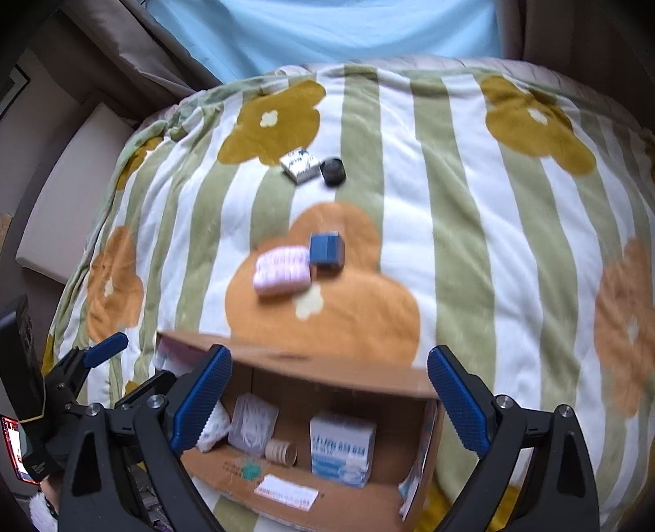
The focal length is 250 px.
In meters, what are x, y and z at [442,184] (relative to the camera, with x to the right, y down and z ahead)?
(0.165, -0.120, 0.324)

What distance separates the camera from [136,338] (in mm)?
413

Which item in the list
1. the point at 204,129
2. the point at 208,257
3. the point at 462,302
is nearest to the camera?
the point at 462,302

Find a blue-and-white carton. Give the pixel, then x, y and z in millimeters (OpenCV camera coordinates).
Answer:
(341, 453), at (15, 193, 208)

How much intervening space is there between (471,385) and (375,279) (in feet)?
0.766

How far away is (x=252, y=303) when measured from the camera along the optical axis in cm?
34.8

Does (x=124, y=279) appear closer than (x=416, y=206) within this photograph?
No

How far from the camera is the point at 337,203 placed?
0.357 m

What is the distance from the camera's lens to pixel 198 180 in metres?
0.453

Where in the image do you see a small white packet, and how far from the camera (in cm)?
[299,164], 38.4 cm

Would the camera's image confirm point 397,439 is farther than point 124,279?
No

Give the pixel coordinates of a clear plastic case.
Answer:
(253, 424)

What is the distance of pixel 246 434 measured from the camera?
273 millimetres

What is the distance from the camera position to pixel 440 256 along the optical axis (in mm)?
286

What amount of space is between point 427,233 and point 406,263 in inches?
2.05

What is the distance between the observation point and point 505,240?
25.9 cm

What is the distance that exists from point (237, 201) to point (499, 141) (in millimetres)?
461

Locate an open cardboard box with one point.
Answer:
(327, 362)

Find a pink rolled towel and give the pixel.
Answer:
[282, 270]

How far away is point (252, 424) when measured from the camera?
0.278m

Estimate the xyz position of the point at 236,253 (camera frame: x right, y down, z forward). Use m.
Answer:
(-0.150, -0.022, 0.401)

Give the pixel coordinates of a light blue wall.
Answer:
[327,31]

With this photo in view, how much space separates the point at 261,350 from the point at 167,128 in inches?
28.77
